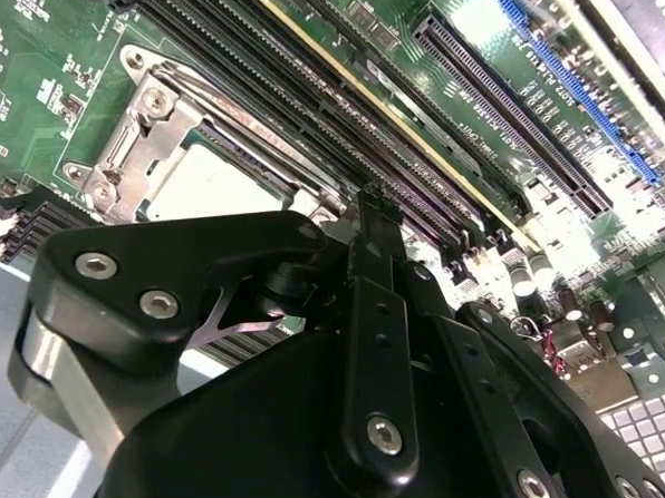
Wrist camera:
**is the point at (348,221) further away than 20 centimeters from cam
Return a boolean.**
false

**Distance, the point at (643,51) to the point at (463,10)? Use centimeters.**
I get 7.2 centimeters.

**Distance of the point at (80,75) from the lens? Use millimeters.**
Maybe 144 millimeters.

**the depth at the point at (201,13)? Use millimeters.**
126 millimeters from the camera.

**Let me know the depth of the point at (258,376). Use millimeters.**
It's 72 millimeters away.

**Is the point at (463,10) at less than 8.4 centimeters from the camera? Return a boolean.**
false

